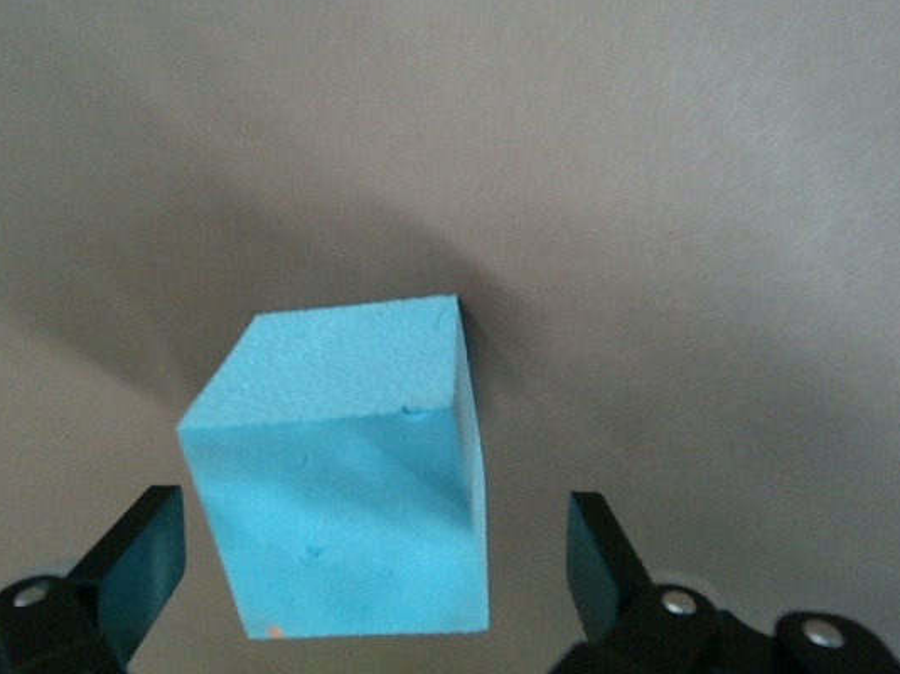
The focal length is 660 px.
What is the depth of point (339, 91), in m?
0.16
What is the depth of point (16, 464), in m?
0.21
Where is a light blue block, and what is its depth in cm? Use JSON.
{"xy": [332, 438], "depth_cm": 13.1}
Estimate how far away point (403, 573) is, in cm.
14.2
